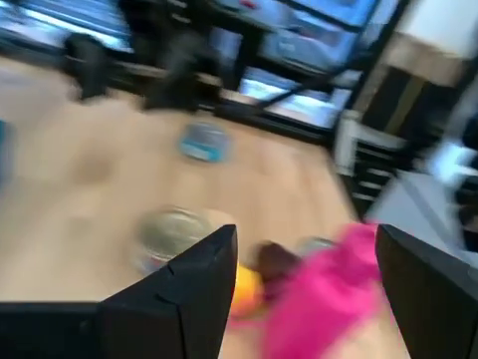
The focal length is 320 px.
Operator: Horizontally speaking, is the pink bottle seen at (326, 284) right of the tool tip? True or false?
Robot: true
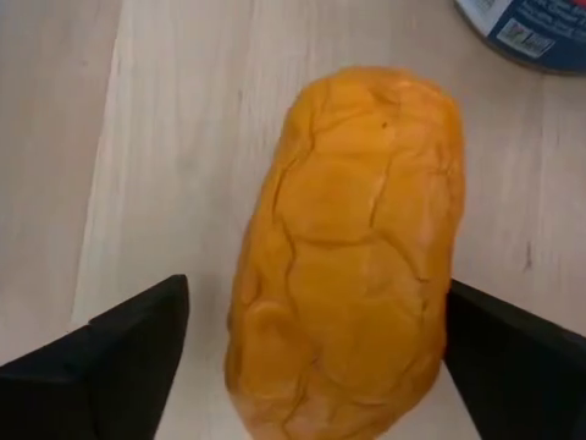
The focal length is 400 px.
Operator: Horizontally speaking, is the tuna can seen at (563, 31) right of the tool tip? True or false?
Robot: true
